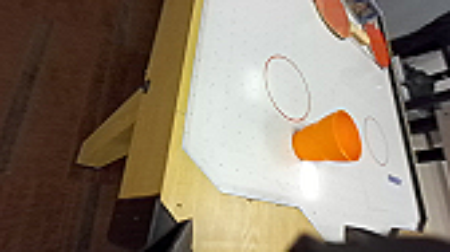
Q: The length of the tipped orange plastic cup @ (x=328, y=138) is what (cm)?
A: 10.0 cm
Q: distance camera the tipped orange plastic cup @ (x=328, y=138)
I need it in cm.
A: 34.0 cm
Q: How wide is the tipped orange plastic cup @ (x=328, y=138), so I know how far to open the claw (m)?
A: 0.062 m
